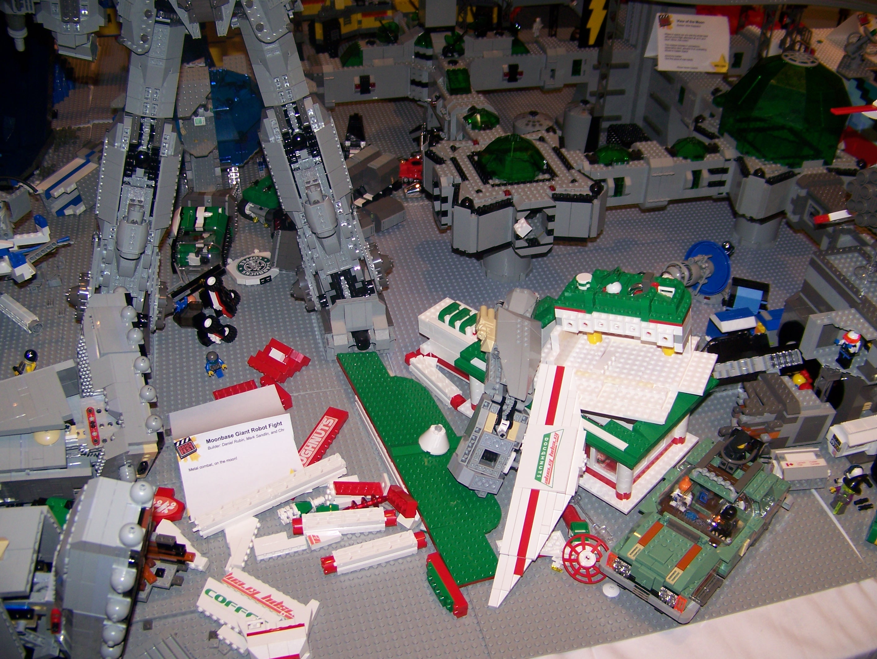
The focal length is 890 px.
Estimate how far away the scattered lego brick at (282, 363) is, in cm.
103.9
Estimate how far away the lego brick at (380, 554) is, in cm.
82.5
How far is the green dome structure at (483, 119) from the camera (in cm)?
120.1
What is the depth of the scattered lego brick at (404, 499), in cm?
85.9
